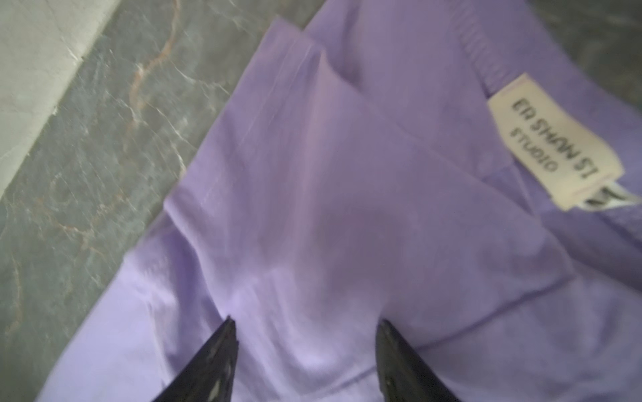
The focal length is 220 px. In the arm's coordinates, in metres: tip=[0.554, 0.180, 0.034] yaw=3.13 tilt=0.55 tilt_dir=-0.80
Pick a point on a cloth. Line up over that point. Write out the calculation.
Cloth: pixel (293, 254)
Spot straight below the gripper: (313, 316)
Offset right in the image ≈ -0.010 m
Offset up in the image ≈ 0.026 m
Image right, in the arm's axes = (cos(yaw), sin(yaw)) = (cos(3.13), sin(3.13)) = (-1.000, 0.012)
Image up, in the arm's axes = (-sin(yaw), cos(yaw)) = (-0.012, -1.000)
Move = offset right × image right + offset up × image up = -0.010 × (-1.000, 0.012) + 0.026 × (-0.012, -1.000) = (0.010, -0.026) m
Goal = tip + move = (0.554, 0.180) + (0.010, -0.026) = (0.564, 0.154) m
Length of the move = √(0.010² + (-0.026)²) = 0.028 m
Lined up to begin with (within 0.02 m)? 0.028 ≥ 0.02, so no
